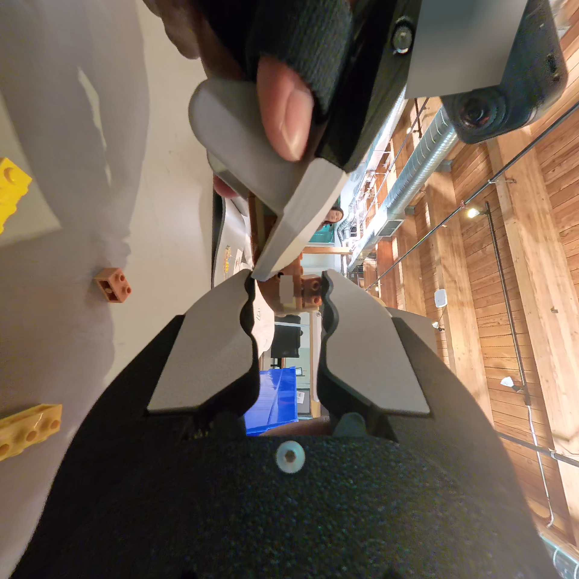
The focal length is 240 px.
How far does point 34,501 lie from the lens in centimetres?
9.3

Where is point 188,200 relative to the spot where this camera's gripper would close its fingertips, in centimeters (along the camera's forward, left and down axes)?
(7.8, 9.2, -7.2)

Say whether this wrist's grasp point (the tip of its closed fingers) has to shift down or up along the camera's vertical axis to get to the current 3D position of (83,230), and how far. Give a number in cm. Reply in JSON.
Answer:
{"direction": "up", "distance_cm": 1.8}

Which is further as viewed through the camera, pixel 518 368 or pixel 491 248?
pixel 491 248

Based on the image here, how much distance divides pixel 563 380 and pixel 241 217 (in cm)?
294.0

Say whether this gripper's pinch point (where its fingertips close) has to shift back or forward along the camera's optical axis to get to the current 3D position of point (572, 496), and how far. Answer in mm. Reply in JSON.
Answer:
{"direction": "forward", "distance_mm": 1705}

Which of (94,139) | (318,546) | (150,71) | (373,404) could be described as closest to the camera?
(318,546)

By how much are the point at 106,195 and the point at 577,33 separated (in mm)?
3752

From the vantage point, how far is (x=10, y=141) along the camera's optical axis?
83 mm

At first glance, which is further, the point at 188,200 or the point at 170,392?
the point at 188,200

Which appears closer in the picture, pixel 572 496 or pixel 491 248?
pixel 572 496

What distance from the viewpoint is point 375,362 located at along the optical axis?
0.075 metres

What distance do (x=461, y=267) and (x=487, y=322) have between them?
2.785ft

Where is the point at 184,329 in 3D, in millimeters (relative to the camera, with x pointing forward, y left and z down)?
(86, 37, 14)

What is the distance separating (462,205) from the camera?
2.810 m

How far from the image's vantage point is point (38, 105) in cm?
9.1

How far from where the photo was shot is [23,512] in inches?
3.52

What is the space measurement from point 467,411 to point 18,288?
148 mm

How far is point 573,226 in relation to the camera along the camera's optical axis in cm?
219.7

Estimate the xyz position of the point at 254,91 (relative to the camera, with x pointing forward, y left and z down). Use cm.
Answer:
(8.3, 1.2, -6.8)

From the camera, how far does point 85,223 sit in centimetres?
11.3

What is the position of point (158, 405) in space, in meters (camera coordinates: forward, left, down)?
(0.062, 0.034, 0.030)

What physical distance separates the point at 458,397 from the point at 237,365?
0.205 ft

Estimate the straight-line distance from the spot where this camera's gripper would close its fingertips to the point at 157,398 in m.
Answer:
0.095

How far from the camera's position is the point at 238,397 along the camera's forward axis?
70 millimetres

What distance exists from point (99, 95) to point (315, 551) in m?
0.187

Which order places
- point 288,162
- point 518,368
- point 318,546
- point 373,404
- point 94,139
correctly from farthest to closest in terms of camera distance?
1. point 518,368
2. point 94,139
3. point 288,162
4. point 373,404
5. point 318,546
